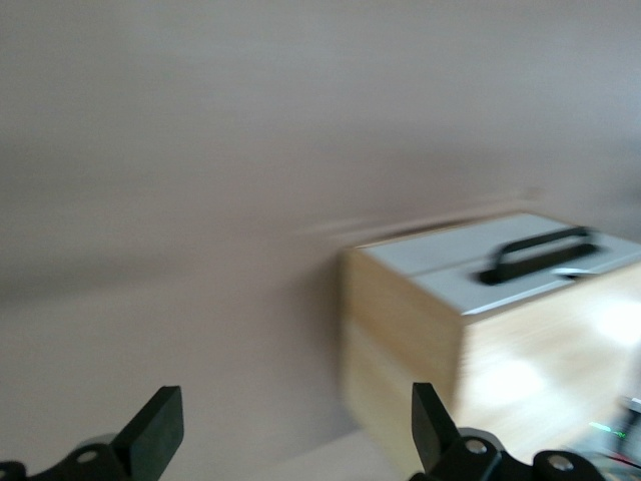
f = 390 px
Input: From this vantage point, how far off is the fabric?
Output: No fabric in this image.
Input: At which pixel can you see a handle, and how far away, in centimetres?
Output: 542,256, 42.0cm
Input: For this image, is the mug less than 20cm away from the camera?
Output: Not visible.
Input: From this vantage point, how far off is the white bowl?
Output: No white bowl in view.
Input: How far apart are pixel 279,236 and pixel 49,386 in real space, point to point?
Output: 27.5cm.
